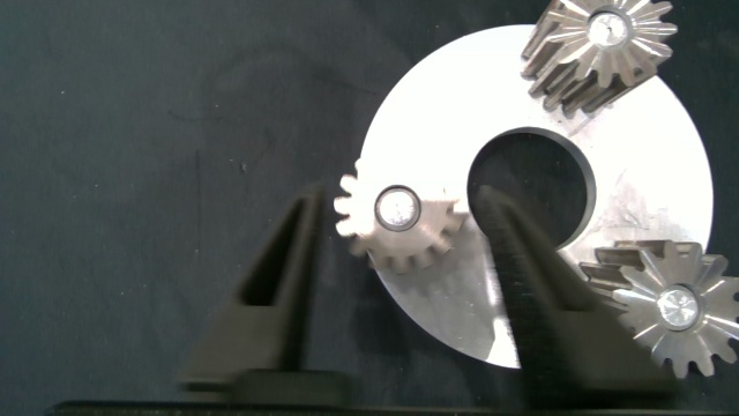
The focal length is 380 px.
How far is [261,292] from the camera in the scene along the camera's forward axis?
0.268 ft

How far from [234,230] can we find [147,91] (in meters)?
0.08

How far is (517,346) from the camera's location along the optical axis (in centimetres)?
9.4

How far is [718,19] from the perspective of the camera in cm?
16.3

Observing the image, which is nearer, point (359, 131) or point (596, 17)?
point (596, 17)

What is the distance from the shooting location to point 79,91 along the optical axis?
6.84 inches

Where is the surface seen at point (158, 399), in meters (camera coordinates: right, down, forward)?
(-0.090, 0.082, 0.159)

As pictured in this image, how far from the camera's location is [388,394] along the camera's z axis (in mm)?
155

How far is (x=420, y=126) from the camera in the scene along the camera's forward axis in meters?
0.16

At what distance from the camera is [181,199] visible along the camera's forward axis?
167 millimetres

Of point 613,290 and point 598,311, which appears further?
point 613,290

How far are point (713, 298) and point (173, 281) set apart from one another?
19.9 cm

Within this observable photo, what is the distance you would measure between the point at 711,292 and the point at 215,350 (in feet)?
0.47

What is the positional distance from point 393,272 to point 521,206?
62 mm

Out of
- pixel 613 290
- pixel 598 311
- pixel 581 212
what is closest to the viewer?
pixel 598 311

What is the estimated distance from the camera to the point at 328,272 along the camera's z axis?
16.1cm

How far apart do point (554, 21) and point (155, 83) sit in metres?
0.17

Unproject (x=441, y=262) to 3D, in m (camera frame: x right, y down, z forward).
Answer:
(0.029, 0.022, 0.152)

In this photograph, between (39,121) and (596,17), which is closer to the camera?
(596,17)

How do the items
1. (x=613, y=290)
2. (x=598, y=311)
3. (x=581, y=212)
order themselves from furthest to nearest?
(x=581, y=212) > (x=613, y=290) > (x=598, y=311)

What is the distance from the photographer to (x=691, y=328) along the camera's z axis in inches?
4.56

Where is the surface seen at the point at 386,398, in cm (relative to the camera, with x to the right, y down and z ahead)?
(0.7, 7.9, 15.5)

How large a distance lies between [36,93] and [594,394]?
0.789 feet
